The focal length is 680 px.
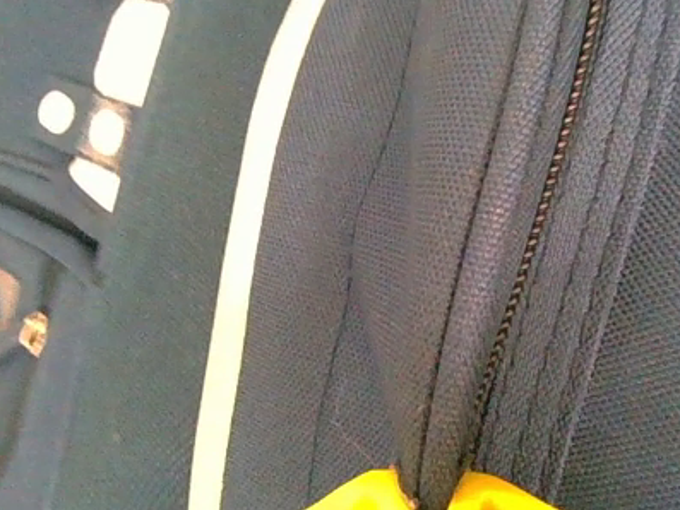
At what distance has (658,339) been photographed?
0.273 feet

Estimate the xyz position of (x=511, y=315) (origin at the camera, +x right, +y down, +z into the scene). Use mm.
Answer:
(22, 8, 85)

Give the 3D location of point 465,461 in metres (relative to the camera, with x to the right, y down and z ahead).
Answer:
(0.016, 0.027, 0.086)

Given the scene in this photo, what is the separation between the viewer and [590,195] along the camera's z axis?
0.08 m

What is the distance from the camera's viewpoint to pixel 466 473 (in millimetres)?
86

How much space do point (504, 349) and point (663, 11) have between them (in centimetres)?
4.9

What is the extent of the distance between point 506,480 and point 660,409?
2.2 centimetres

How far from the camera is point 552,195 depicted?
0.08 m

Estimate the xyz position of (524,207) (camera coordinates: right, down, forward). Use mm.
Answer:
(23, -6, 83)

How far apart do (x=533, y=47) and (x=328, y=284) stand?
2.53 inches

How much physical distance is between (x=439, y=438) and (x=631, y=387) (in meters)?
0.03

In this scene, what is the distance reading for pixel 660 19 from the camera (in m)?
0.08

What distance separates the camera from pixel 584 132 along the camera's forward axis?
8.3 centimetres

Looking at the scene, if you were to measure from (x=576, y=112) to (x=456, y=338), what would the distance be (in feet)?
0.11

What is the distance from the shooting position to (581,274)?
3.27 inches

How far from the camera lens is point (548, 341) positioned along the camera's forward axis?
8.4 cm

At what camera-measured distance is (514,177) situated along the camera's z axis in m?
0.08
